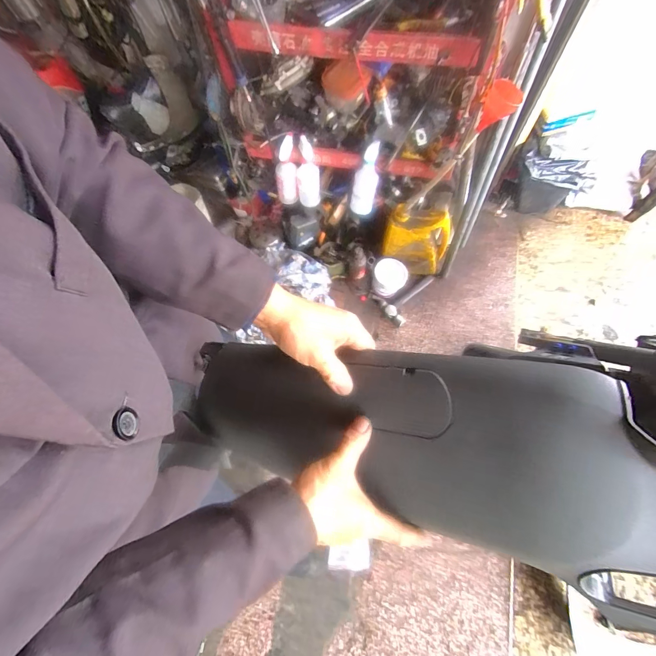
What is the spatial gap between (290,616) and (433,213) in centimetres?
135.2

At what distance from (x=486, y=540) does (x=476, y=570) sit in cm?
96.2

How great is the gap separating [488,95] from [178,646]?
1099 millimetres

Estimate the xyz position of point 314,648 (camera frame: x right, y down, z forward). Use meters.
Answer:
(-0.040, 0.926, 0.989)

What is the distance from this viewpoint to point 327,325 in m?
0.335

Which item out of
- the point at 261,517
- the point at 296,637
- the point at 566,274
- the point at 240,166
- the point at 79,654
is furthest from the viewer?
the point at 566,274

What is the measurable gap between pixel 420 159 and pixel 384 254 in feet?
1.163

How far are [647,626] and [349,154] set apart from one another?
1149 millimetres

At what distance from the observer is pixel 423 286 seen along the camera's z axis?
1.372 meters

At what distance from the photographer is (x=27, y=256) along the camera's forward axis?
144mm

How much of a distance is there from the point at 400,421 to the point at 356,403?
5.0 cm

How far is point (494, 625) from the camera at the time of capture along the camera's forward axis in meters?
0.991

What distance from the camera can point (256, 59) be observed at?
107.3cm

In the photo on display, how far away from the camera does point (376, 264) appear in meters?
1.279

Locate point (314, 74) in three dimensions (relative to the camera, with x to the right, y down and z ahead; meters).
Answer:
(-0.042, -0.771, 1.042)

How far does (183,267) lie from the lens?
11.77 inches

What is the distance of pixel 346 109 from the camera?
106.4 cm

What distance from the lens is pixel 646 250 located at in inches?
57.74

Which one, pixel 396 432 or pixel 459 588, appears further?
pixel 459 588

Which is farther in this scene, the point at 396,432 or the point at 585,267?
the point at 585,267

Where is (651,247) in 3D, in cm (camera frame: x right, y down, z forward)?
(139.2, -34.4, 147.2)

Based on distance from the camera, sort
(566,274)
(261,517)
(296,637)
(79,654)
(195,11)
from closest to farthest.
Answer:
(79,654)
(261,517)
(195,11)
(296,637)
(566,274)

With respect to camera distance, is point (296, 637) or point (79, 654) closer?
point (79, 654)
